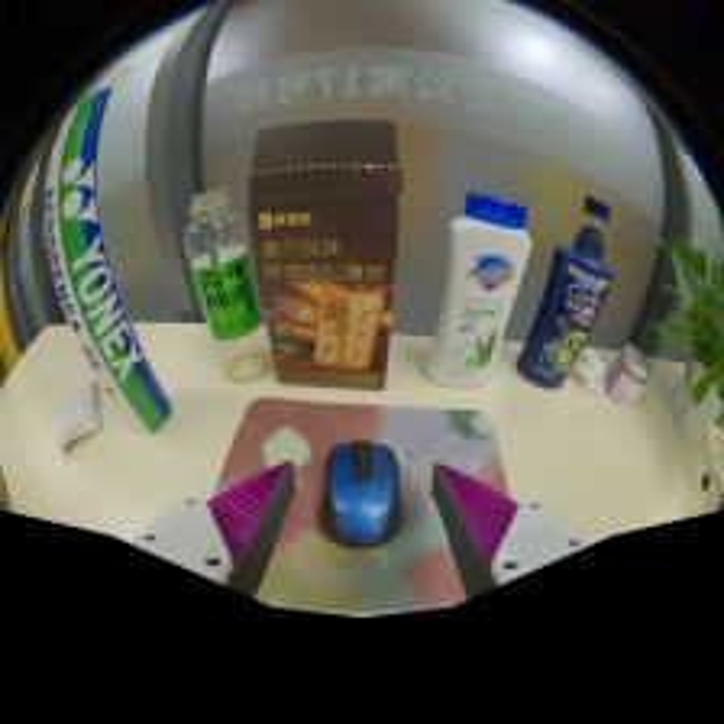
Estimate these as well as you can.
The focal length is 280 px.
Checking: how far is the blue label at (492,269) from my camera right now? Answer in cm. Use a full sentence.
The depth of the blue label at (492,269) is 21.5 cm.
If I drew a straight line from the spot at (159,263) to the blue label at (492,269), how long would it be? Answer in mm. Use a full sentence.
The real-world distance between the spot at (159,263) and the blue label at (492,269) is approximately 600 mm.
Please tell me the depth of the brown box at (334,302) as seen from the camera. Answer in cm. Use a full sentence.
From the viewpoint of this photo, the brown box at (334,302) is 23.5 cm away.
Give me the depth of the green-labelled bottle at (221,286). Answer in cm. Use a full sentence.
Relative to the camera, the green-labelled bottle at (221,286) sits at a depth of 23.0 cm.
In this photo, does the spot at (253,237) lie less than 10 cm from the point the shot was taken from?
No.
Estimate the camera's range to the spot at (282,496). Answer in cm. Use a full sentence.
From the lens, the spot at (282,496) is about 13.0 cm away.
